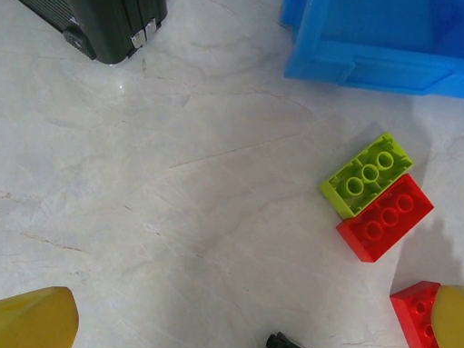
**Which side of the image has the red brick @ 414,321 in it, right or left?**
right

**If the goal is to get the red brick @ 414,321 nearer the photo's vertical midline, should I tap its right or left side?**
right

